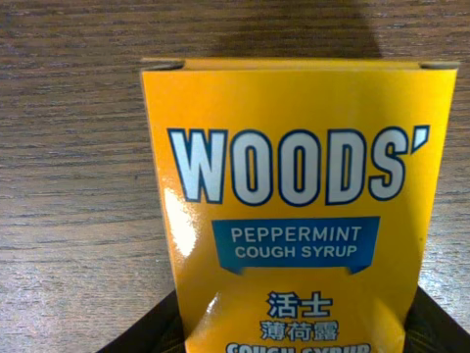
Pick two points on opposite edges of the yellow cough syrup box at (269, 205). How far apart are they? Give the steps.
Real size: about 5.4 cm
Endpoints: (162, 205), (432, 205)
Size in the image = 432 - 162 = 270 px
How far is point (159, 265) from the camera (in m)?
0.115
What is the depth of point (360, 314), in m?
0.070
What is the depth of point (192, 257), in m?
0.066
